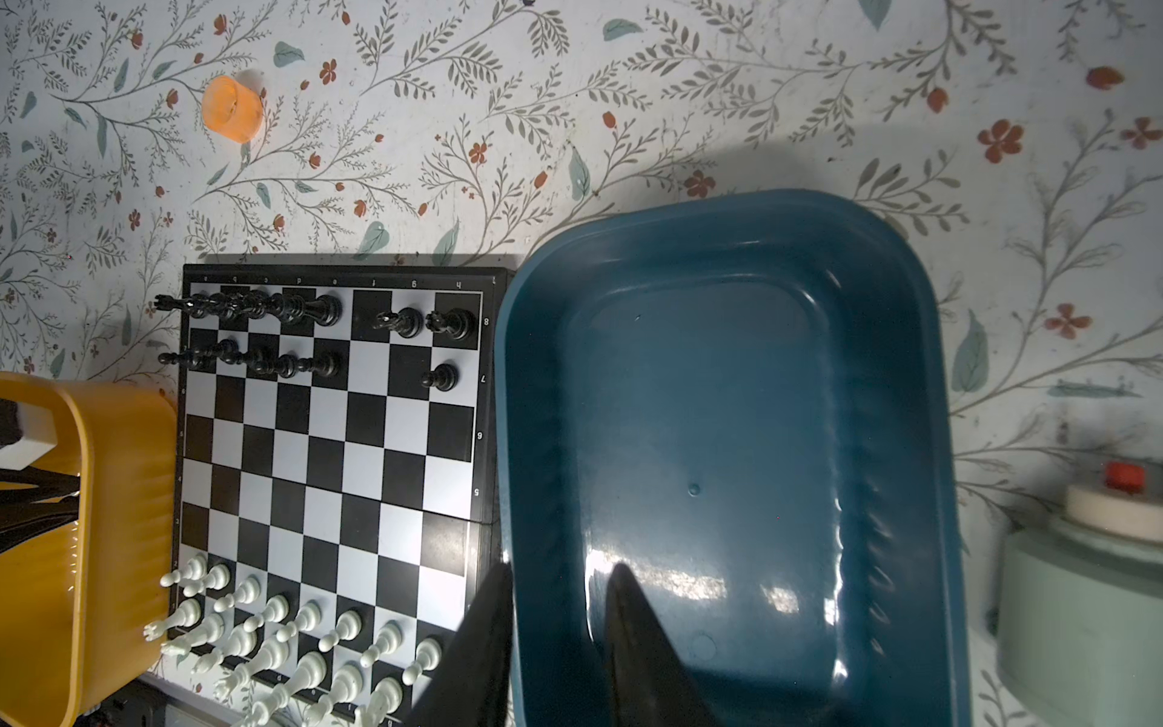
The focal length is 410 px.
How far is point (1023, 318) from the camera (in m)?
0.18
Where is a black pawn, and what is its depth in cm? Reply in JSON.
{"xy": [442, 377], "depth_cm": 23.4}
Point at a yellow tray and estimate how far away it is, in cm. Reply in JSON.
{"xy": [82, 594], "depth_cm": 27.9}
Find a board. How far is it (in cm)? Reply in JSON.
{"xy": [337, 483], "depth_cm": 27.3}
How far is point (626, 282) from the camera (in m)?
0.22
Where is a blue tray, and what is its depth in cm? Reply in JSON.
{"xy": [724, 428], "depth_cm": 21.2}
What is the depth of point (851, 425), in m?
0.19
